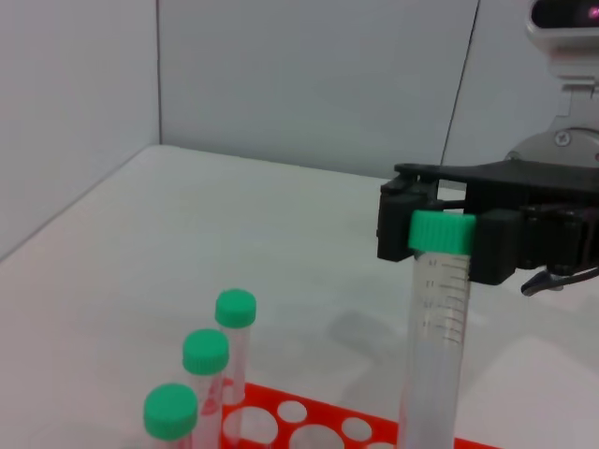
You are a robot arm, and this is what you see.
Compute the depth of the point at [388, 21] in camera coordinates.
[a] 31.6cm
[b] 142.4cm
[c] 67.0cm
c

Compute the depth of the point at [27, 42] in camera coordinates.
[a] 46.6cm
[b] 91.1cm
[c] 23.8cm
a

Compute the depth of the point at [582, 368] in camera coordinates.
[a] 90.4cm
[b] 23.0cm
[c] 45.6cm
c

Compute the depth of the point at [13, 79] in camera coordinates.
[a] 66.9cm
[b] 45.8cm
b

